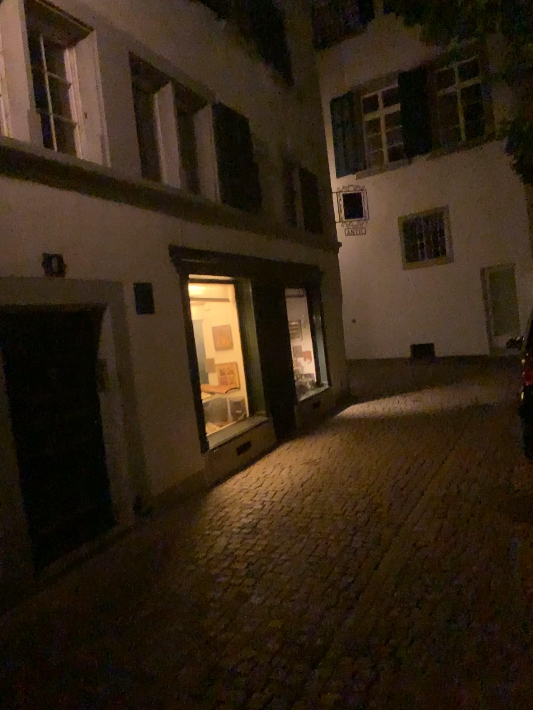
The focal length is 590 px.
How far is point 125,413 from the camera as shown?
499cm

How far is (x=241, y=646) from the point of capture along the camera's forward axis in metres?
3.01

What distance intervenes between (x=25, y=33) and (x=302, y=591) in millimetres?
4406

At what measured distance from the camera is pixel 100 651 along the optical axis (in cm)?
305

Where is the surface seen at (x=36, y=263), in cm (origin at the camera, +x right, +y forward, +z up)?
(-160, 412, 59)

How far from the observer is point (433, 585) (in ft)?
11.3

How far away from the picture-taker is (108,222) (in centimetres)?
490

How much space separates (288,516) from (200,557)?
0.93 meters

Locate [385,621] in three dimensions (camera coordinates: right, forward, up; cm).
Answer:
(64, 311, -145)

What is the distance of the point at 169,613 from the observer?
3.42m

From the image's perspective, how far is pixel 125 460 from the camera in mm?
4988

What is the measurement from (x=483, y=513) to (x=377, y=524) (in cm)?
79

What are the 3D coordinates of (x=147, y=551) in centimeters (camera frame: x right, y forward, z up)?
(-87, 436, -151)

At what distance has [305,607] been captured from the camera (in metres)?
3.36

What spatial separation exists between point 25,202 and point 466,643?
12.3 ft

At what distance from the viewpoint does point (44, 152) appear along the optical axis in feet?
13.9
